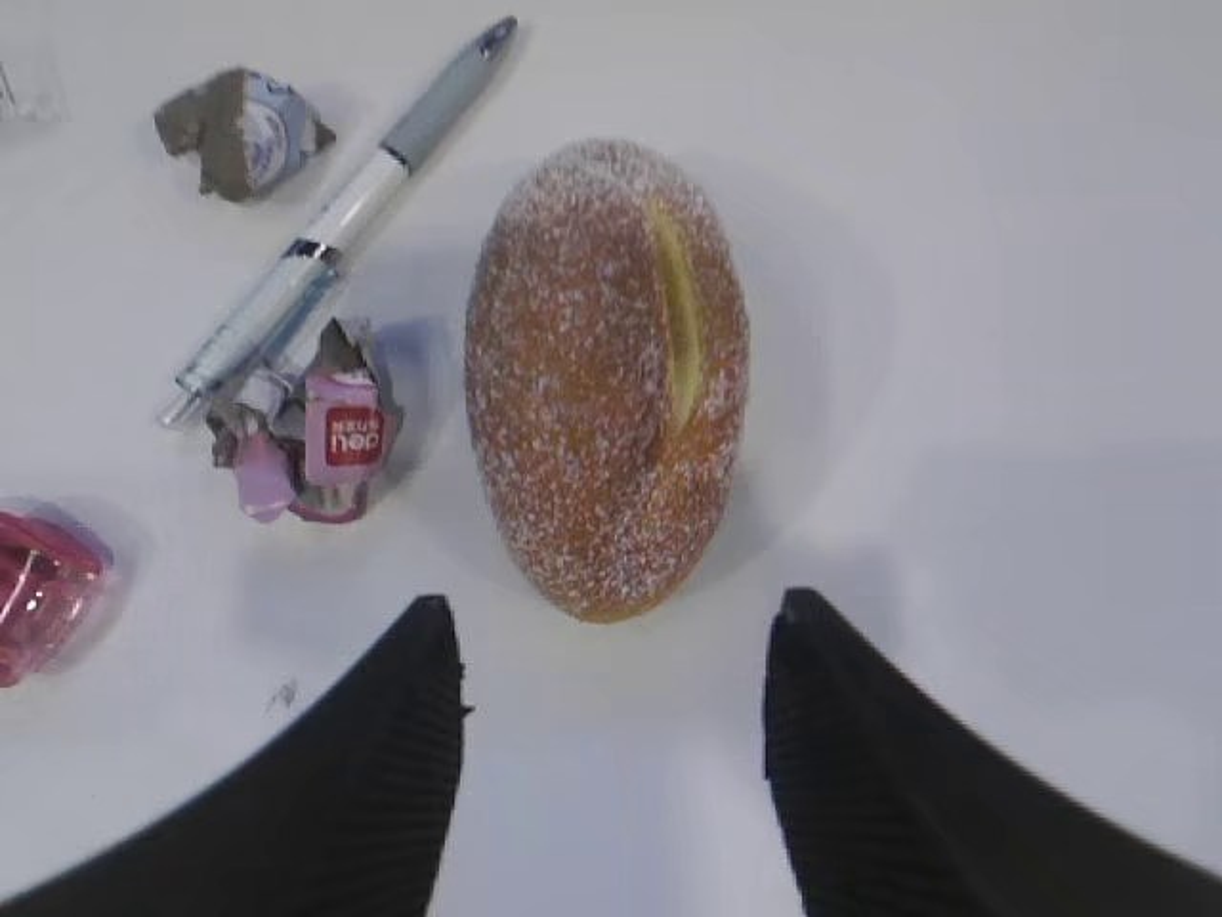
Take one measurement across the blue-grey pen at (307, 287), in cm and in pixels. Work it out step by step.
Actual span ≈ 12.7 cm
Endpoints: (193, 418), (494, 75)
Span in the image = √((494 - 193)² + (418 - 75)²) = 456 px
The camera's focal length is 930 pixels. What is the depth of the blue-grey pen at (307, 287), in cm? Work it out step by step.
Depth = focal length · actual span / span in the image = 930 · 12.7 / 456 = 25.9 cm
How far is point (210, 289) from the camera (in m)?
0.262
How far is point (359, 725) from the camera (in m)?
0.086
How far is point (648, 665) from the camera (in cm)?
22.8
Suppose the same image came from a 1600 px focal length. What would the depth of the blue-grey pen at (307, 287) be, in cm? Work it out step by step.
Depth = focal length · actual span / span in the image = 1600 · 12.7 / 456 = 44.6 cm
